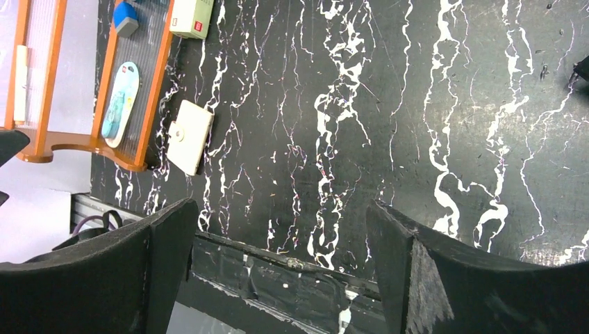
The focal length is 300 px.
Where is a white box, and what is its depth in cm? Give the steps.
Position in the image: (193, 24)
Edges: (172, 14), (209, 20)
Size in pixels = √((209 − 172)² + (20 − 14)²) = 37 px
Real size ≈ 5.9 cm
Distance from the camera = focal length × real size / size in pixels = 300 × 5.9 / 37 = 47.8 cm
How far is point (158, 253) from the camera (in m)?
0.10
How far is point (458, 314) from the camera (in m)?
0.07
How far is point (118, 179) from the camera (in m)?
0.62
